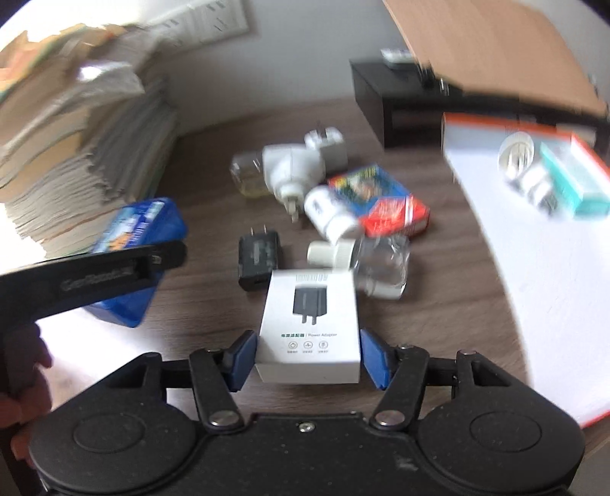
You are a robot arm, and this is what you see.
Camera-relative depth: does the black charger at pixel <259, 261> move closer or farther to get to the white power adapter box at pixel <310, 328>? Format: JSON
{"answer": "closer"}

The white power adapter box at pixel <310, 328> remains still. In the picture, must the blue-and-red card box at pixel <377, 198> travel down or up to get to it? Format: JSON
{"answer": "down"}

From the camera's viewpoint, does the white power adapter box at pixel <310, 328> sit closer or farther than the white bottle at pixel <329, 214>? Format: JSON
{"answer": "closer"}

